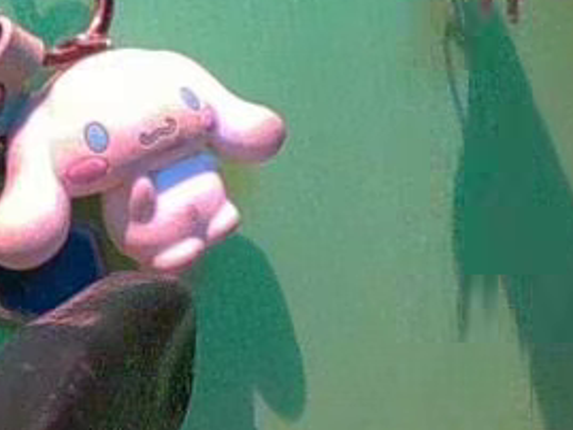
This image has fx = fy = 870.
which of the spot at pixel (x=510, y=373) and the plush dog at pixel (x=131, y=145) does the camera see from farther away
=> The spot at pixel (x=510, y=373)
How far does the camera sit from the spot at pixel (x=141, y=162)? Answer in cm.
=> 14.4 cm
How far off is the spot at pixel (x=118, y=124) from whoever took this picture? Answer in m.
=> 0.140 m
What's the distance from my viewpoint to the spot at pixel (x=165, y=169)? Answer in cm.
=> 14.8 cm
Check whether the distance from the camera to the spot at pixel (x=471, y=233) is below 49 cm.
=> Yes
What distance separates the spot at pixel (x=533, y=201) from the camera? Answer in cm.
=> 24.4 cm
